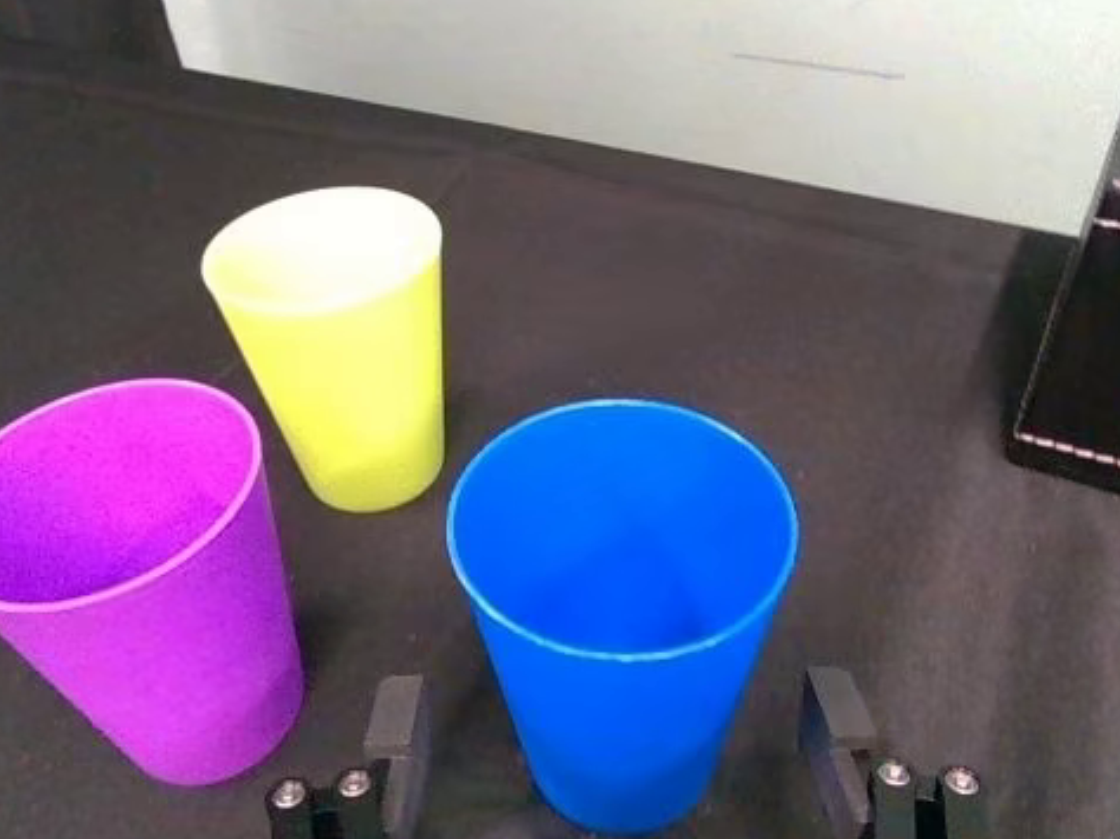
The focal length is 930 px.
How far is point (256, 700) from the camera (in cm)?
20.9
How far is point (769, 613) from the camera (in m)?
0.155
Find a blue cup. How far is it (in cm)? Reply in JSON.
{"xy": [622, 535], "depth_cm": 21.1}
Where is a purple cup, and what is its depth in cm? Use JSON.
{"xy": [107, 535], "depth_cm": 22.1}
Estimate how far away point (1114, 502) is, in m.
0.273
